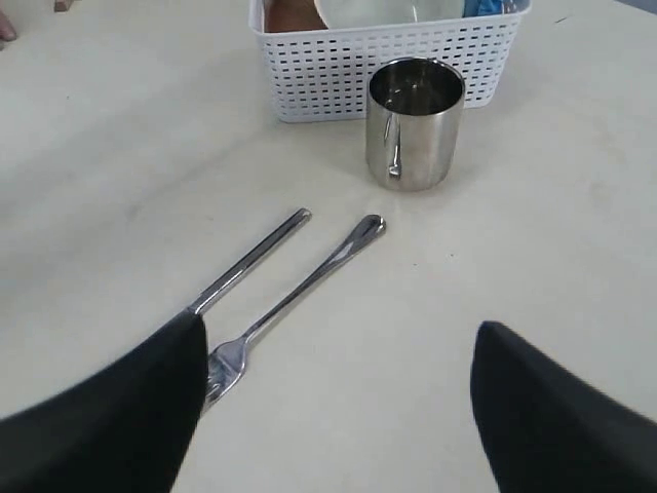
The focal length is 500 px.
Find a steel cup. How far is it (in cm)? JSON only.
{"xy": [413, 122], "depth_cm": 33.4}
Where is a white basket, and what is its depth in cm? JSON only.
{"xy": [370, 62], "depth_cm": 39.5}
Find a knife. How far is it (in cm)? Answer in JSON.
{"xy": [247, 262], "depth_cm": 36.2}
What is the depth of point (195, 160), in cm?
43.3
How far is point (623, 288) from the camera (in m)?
0.332
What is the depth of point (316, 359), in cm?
31.5
